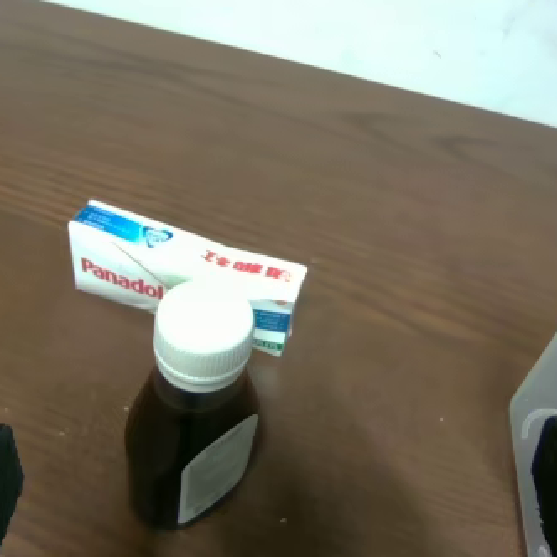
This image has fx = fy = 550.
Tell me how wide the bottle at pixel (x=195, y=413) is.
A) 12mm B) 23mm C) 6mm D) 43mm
D) 43mm
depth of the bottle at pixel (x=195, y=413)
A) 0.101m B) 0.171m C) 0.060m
B) 0.171m
